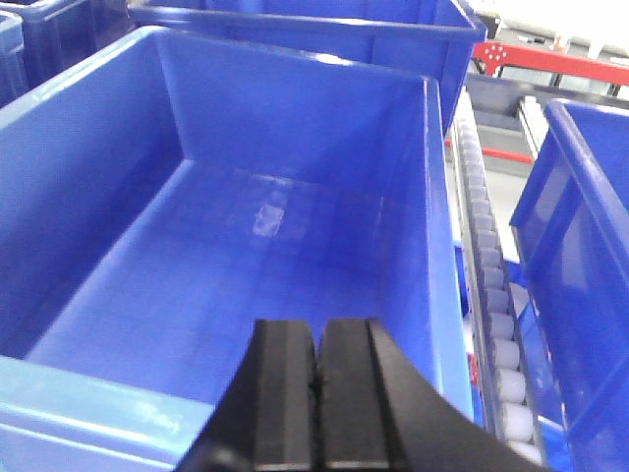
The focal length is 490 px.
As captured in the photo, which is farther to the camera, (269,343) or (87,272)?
(87,272)

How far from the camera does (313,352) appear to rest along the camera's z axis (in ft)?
0.332

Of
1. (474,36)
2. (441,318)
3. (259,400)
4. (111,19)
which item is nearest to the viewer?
(259,400)

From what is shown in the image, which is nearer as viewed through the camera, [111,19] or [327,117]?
[327,117]

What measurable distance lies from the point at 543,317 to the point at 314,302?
0.234 meters

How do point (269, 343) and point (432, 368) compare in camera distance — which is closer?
point (269, 343)

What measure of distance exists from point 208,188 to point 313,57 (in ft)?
0.687

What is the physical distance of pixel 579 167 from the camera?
0.444 m

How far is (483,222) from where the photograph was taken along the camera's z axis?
0.661 metres

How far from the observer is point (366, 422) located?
0.081 m

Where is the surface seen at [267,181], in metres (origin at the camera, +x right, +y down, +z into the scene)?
(-0.061, -0.051, 0.655)

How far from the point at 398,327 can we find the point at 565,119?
0.321m

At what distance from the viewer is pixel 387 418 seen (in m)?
0.081

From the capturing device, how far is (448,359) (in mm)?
245

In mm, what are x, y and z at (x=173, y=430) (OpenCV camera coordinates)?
(-58, 87, 202)

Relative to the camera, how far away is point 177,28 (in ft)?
2.121

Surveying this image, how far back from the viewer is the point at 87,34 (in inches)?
26.63

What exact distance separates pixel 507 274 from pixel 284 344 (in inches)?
21.19

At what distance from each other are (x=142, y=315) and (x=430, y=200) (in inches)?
11.15

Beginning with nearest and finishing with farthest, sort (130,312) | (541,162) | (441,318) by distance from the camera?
(441,318) < (130,312) < (541,162)

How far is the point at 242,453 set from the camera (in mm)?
73

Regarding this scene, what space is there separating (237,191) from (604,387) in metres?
0.445

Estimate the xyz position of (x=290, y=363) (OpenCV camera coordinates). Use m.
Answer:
(-0.004, 0.028, 0.095)
